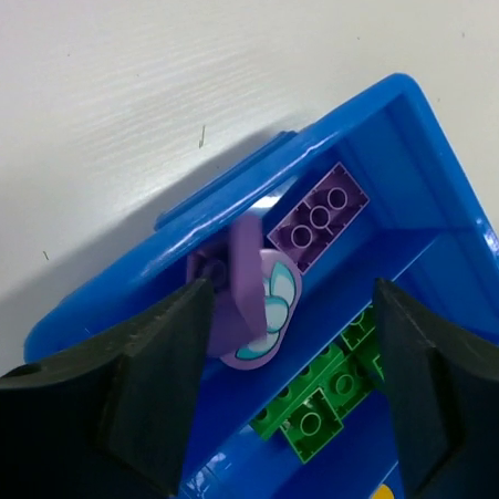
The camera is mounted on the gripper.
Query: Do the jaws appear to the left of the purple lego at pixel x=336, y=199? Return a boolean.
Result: True
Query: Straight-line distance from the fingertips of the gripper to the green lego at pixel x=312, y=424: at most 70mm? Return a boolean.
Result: False
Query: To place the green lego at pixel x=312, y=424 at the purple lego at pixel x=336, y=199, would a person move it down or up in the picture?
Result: Up
